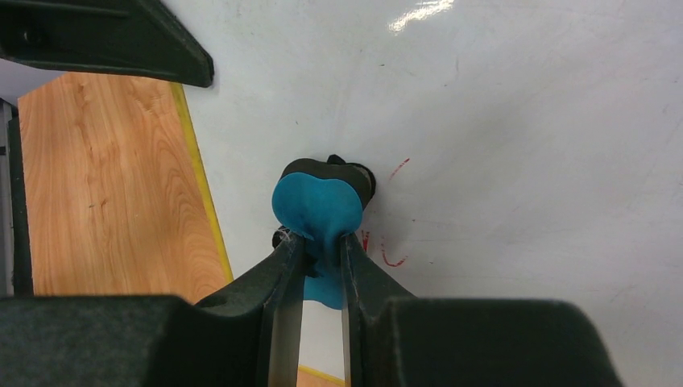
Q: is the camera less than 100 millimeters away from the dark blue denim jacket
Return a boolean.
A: I can't answer that: there isn't a dark blue denim jacket in the photo.
Q: Could you estimate how far the small blue eraser is from the camera, in mm?
A: I'd estimate 125 millimeters.
Q: What distance is the spot at pixel (596, 189) from the camera at, in mm?
A: It's 110 millimeters away.
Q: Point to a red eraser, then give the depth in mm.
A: I don't see the red eraser anywhere in the frame.
